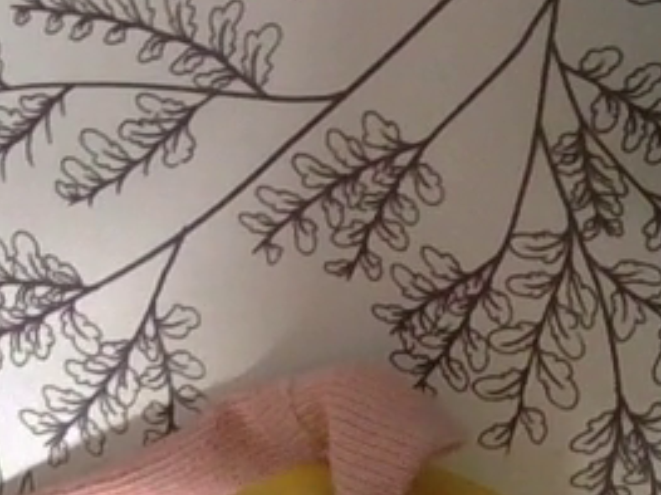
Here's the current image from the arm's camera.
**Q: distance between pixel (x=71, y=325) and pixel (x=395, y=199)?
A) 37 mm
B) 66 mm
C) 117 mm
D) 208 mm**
A

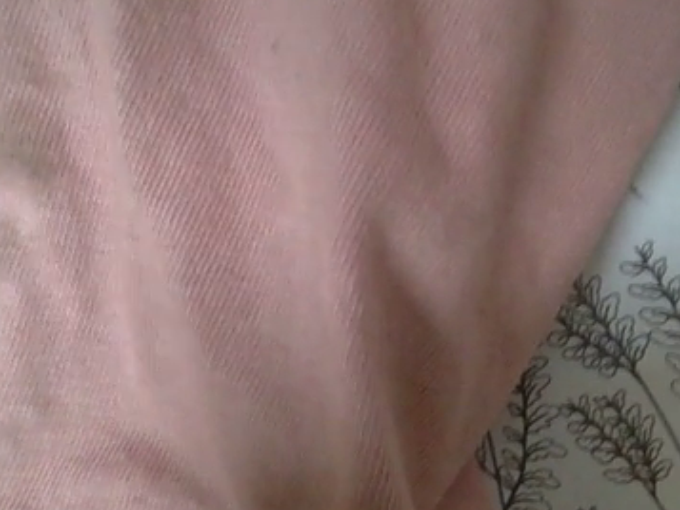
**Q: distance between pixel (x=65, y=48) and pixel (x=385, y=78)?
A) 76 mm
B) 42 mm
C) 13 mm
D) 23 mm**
B

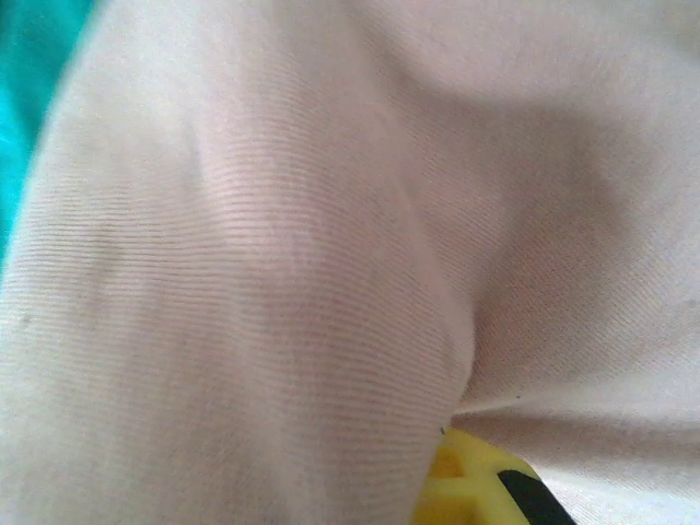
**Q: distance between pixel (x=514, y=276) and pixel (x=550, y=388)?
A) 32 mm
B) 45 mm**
A

